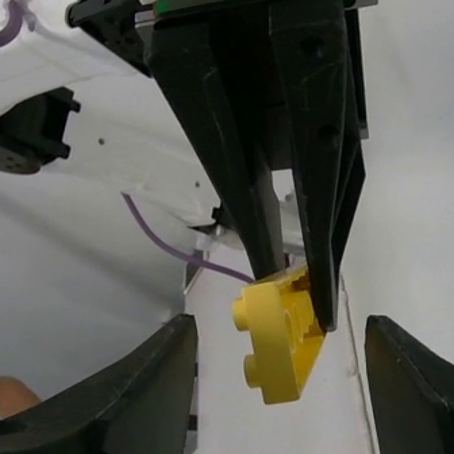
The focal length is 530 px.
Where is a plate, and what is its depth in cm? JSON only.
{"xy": [283, 349], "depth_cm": 13.8}
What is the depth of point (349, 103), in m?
0.200
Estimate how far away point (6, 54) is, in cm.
33.1
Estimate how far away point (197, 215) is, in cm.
61.3
